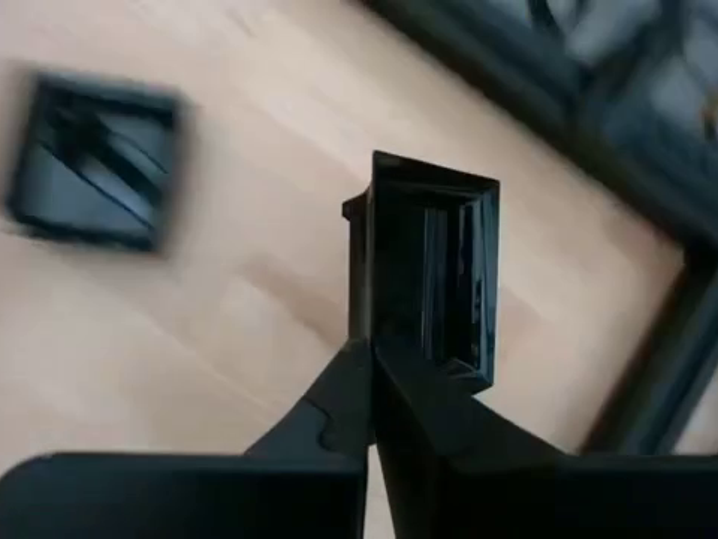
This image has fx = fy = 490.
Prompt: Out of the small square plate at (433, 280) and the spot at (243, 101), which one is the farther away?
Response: spot at (243, 101)

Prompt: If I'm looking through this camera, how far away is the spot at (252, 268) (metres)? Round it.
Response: 0.19

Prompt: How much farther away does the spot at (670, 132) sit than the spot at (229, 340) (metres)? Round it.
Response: 0.03

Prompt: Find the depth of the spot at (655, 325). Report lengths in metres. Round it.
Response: 0.22

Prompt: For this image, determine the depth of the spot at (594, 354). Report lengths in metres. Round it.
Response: 0.22

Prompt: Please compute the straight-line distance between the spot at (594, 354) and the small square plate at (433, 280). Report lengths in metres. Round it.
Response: 0.13

